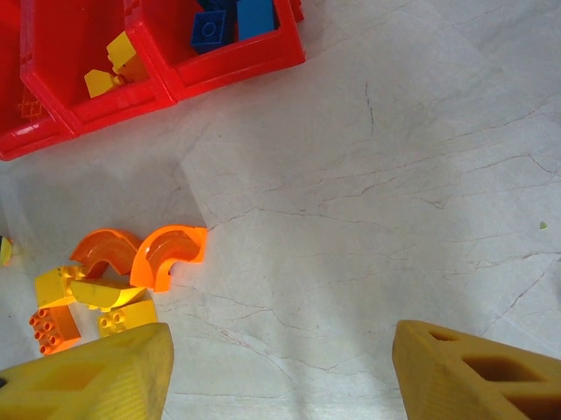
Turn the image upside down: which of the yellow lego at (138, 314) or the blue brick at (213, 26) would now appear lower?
the blue brick
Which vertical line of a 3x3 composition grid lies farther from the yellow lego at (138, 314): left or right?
right
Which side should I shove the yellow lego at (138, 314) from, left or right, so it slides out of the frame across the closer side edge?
right
